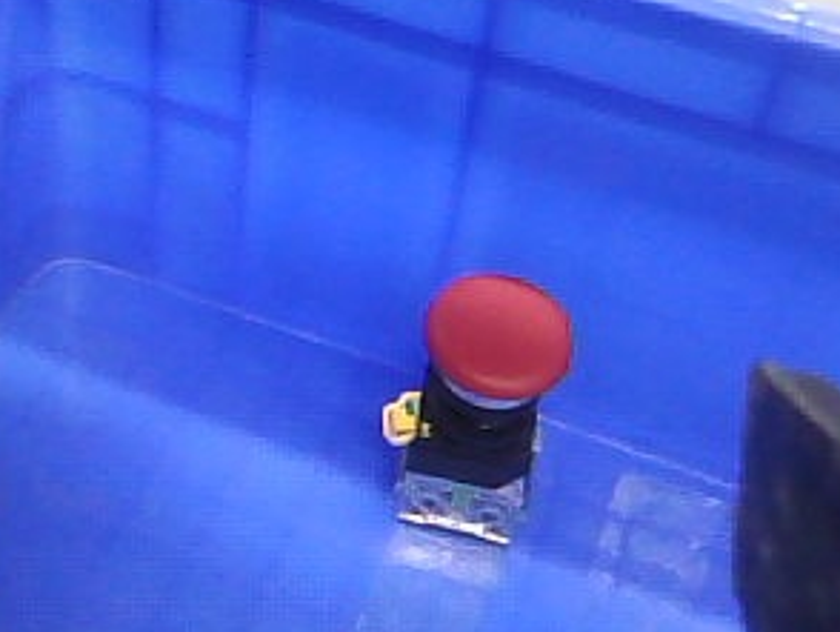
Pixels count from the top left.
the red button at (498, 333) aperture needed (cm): 4
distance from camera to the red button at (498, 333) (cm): 35
